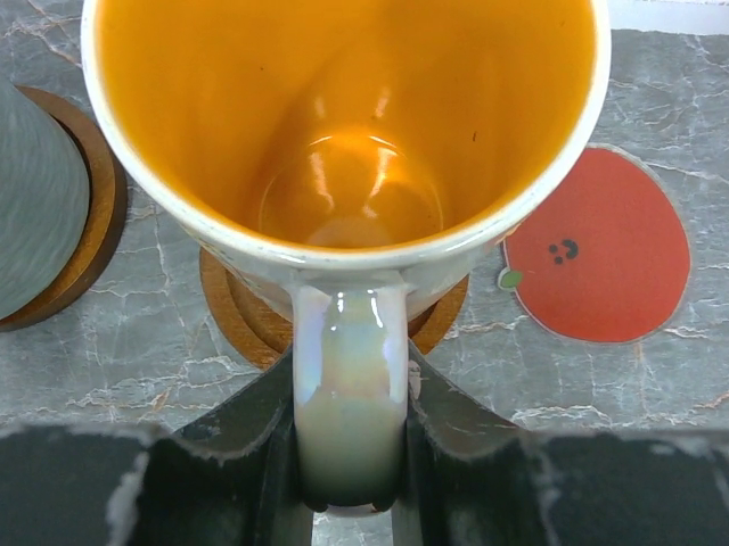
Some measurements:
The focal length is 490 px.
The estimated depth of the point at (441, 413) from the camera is 83 millimetres.
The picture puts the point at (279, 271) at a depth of 76 millimetres.
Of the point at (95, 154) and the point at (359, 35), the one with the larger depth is the point at (95, 154).
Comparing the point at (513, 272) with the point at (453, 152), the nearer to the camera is the point at (453, 152).
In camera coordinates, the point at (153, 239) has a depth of 213 millimetres.
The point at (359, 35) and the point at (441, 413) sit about 102 millimetres from each other.
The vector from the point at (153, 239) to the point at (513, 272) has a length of 155 millimetres.
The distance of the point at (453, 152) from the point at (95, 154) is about 157 millimetres.
